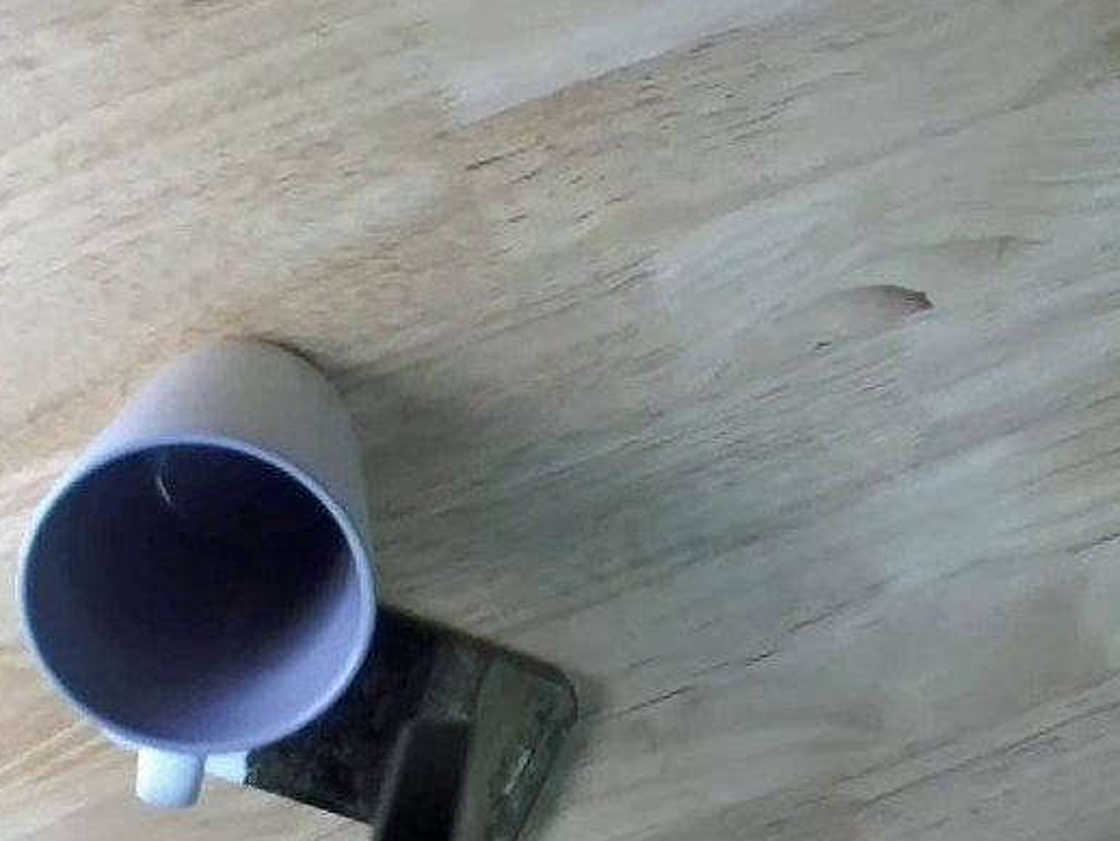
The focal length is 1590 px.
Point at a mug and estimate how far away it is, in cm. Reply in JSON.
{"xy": [200, 576], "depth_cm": 48.2}
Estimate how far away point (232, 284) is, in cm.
47.9
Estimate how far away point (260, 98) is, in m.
0.461
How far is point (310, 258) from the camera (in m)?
0.479
